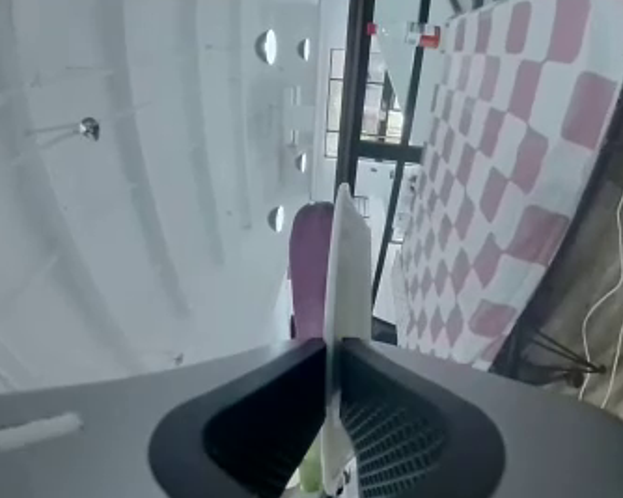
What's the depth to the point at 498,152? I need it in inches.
15.7
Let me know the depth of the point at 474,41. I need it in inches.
17.8
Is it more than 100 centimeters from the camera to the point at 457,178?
nope
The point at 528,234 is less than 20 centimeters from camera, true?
nope
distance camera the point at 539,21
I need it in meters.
0.241
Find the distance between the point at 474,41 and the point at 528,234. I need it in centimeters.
44.9
